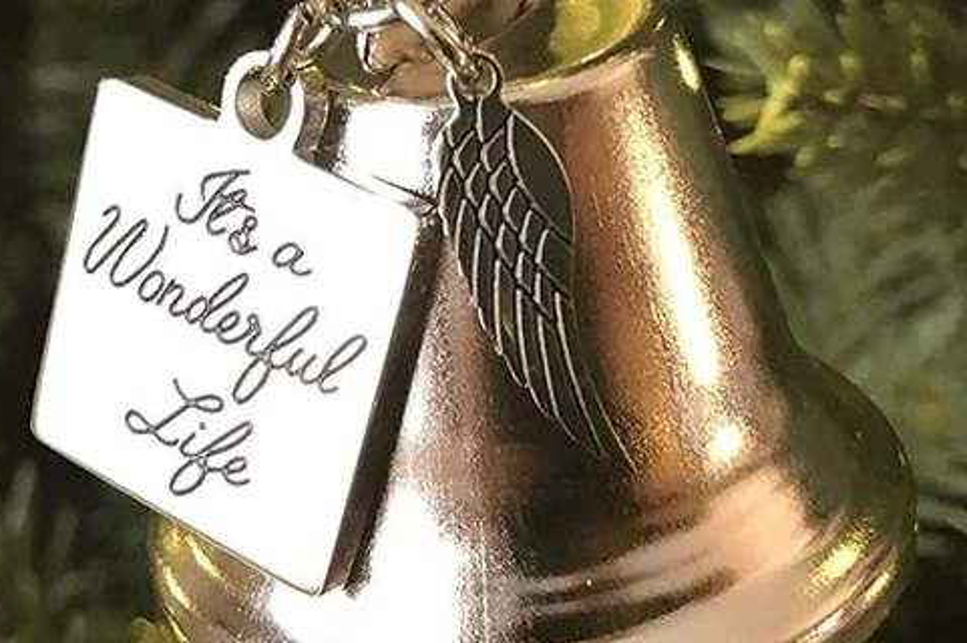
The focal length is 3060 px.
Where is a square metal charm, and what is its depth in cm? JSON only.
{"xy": [224, 326], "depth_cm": 16.2}
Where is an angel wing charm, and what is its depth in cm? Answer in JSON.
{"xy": [519, 254], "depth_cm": 15.6}
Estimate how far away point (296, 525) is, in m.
0.159
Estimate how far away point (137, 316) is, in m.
0.165
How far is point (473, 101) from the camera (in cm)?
15.6
